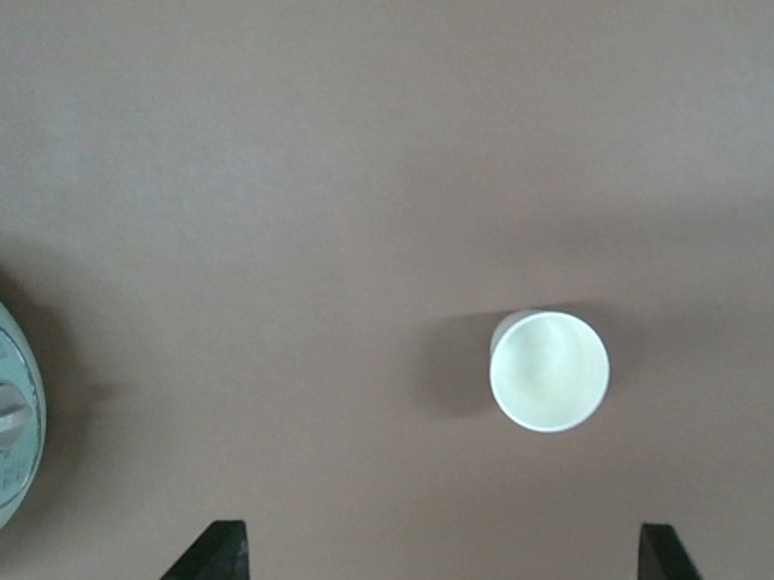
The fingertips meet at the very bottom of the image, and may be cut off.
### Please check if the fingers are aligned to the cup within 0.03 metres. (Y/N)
N.

